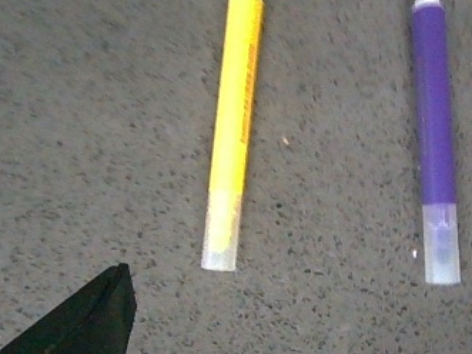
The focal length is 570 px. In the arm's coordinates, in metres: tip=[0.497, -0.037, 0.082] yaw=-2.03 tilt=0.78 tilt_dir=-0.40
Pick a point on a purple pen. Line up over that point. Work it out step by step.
Purple pen: pixel (428, 19)
Going straight down, the gripper lands at: (337, 308)
Gap right in the image ≈ 0.040 m
Gap up in the image ≈ 0.126 m
Image right, in the arm's axes = (cos(yaw), sin(yaw)) = (cos(-2.03), sin(-2.03)) = (-0.443, -0.896)
Image up, in the arm's axes = (-sin(yaw), cos(yaw)) = (0.896, -0.443)
Move = gap right × image right + gap up × image up = 0.040 × (-0.443, -0.896) + 0.126 × (0.896, -0.443) = (0.095, -0.092) m
Goal = tip + move = (0.497, -0.037) + (0.095, -0.092) = (0.592, -0.129) m
Length of the move = √(0.095² + (-0.092)²) = 0.132 m
Already lined up (within 0.02 m)? 0.132 ≥ 0.02, so no
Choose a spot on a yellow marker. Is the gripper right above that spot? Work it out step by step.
Yellow marker: pixel (244, 3)
Going straight down, the gripper lands at: (337, 308)
Gap right in the image ≈ -0.042 m
Gap up in the image ≈ 0.131 m
Image right, in the arm's axes = (cos(yaw), sin(yaw)) = (cos(-2.03), sin(-2.03)) = (-0.443, -0.896)
Image up, in the arm's axes = (-sin(yaw), cos(yaw)) = (0.896, -0.443)
Move = gap right × image right + gap up × image up = -0.042 × (-0.443, -0.896) + 0.131 × (0.896, -0.443) = (0.136, -0.020) m
Goal = tip + move = (0.497, -0.037) + (0.136, -0.020) = (0.633, -0.057) m
Length of the move = √(0.136² + (-0.020)²) = 0.137 m
Lined up (within 0.02 m)? 0.137 ≥ 0.02, so no
